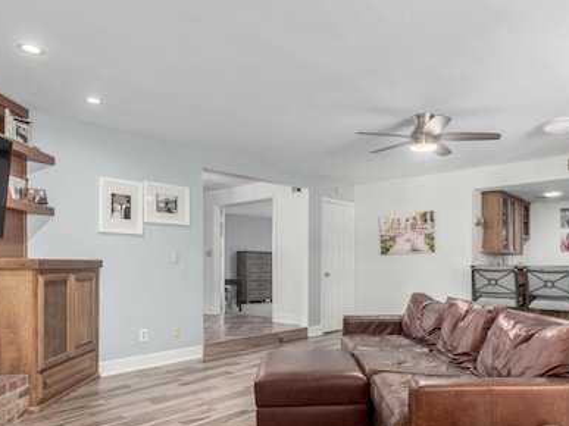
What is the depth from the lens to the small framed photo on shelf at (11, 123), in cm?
344.9
